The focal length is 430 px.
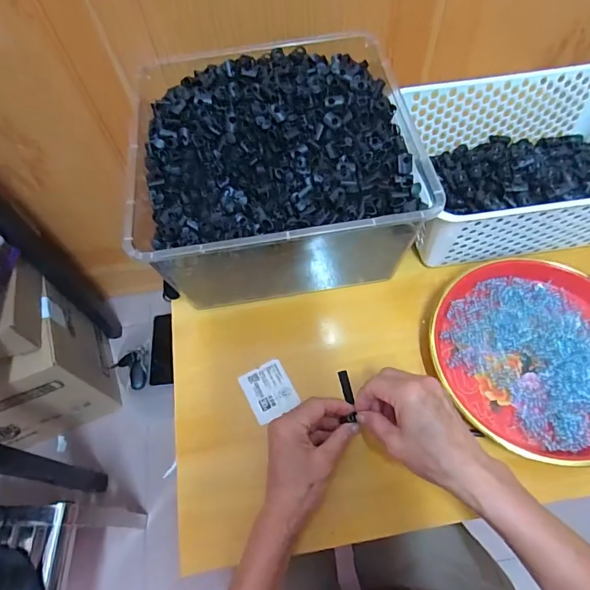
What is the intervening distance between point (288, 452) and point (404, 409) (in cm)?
10.7

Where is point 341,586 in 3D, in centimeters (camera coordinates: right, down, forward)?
(5.6, 35.0, 52.1)

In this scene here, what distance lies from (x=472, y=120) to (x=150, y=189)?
0.414 meters

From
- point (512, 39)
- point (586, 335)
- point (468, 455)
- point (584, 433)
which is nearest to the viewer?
point (468, 455)

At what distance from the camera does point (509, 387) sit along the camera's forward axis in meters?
0.448

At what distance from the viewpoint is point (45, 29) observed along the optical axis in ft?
1.841

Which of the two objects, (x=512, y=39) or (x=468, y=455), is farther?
(x=512, y=39)

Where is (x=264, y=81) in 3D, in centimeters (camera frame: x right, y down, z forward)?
(-3.5, -24.3, 49.4)

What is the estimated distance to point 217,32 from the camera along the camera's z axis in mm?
603

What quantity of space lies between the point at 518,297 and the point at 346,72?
323mm

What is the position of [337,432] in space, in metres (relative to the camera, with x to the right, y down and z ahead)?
(0.040, 0.129, 0.408)

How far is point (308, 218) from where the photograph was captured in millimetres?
426

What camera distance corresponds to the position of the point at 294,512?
362mm

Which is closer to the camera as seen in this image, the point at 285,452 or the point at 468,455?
the point at 468,455

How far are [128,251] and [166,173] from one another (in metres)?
0.118

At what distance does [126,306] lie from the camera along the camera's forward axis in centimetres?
110.6

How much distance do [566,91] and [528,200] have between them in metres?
0.159

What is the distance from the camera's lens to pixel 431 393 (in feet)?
1.155

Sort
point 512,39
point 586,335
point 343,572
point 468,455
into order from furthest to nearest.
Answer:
point 512,39, point 343,572, point 586,335, point 468,455

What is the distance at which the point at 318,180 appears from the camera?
45.1 centimetres

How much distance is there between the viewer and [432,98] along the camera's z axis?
53.6 cm

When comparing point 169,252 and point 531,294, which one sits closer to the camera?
point 169,252

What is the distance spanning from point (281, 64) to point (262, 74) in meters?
0.025
